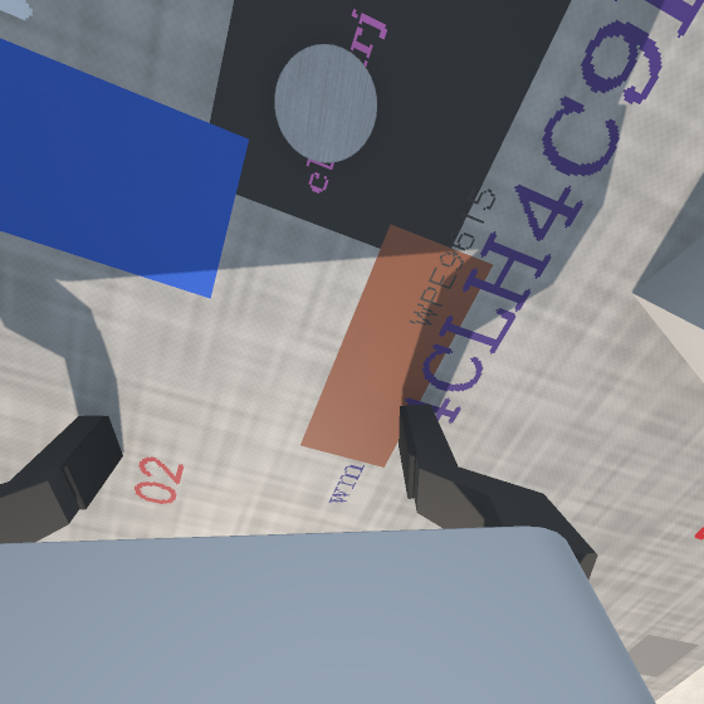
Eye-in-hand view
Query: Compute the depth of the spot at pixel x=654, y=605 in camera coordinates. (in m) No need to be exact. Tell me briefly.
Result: The distance from the camera to the spot at pixel x=654, y=605 is 0.20m.
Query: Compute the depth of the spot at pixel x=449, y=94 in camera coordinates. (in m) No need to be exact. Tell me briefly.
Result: The distance from the camera to the spot at pixel x=449, y=94 is 0.10m.
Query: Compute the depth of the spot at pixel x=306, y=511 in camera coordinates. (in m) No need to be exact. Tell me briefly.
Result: The distance from the camera to the spot at pixel x=306, y=511 is 0.16m.
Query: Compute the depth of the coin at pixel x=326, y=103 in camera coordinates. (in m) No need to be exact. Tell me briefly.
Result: The distance from the camera to the coin at pixel x=326, y=103 is 0.10m.
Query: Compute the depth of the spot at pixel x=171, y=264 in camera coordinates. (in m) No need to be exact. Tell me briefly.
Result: The distance from the camera to the spot at pixel x=171, y=264 is 0.11m.
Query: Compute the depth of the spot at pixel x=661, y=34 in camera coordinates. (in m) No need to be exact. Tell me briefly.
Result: The distance from the camera to the spot at pixel x=661, y=34 is 0.09m.
